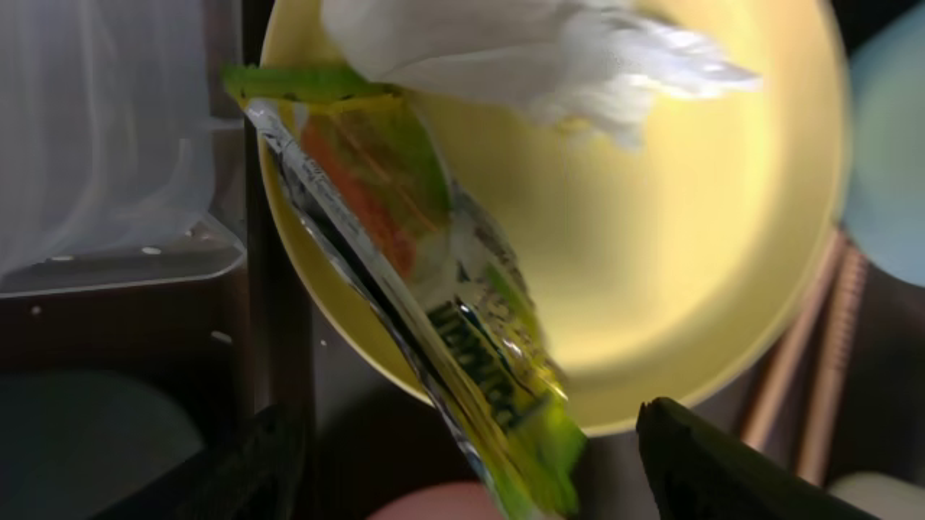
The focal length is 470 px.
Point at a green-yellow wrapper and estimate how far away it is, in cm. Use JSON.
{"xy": [428, 266], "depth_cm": 13.2}
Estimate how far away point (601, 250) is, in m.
0.162
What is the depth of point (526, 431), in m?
0.126
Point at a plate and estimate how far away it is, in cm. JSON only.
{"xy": [669, 236], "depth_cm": 16.5}
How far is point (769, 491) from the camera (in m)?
0.060
